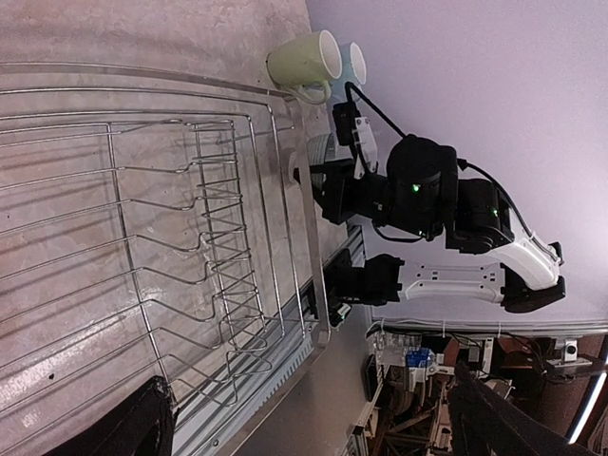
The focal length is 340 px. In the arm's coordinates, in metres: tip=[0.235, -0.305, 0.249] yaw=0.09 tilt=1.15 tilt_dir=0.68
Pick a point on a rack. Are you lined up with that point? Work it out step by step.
Rack: pixel (148, 206)
Spot straight below the gripper: (44, 307)
Error right in the picture ≈ 0.112 m
Error up in the picture ≈ 0.093 m
Picture right, in the arm's axes = (cos(yaw), sin(yaw)) = (cos(0.09), sin(0.09)) = (0.996, 0.090)
Picture up, in the arm's axes = (-sin(yaw), cos(yaw)) = (-0.090, 0.996)
Move = error right · picture right + error up · picture up = 0.112 · (0.996, 0.090) + 0.093 · (-0.090, 0.996) = (0.103, 0.103) m
Target = tip + move = (0.235, -0.305) + (0.103, 0.103) = (0.338, -0.202) m
Length of the move = √(0.103² + 0.103²) = 0.146 m
Lined up (within 0.02 m)? 0.146 ≥ 0.02, so no
